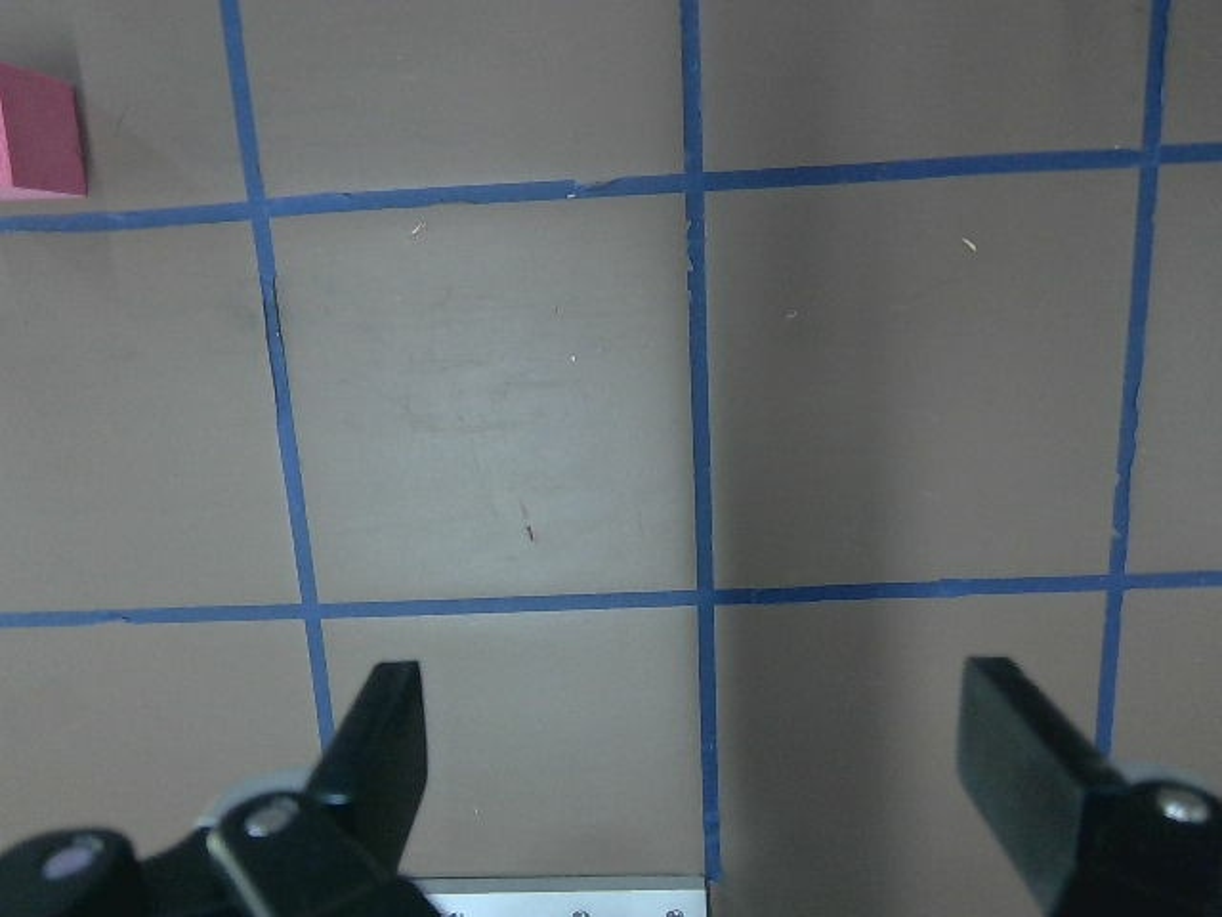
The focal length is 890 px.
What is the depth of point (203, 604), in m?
0.55
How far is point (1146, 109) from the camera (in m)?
0.46
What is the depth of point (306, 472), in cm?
52.5
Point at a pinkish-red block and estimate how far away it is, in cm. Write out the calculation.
Pixel: (39, 130)
Edges: (43, 75), (43, 199)
Size in pixels = 199 − 75 = 124 px
Physical size ≈ 6.3 cm
Distance from the camera = focal length × physical size / size in pixels = 890 × 6.3 / 124 = 45.2 cm
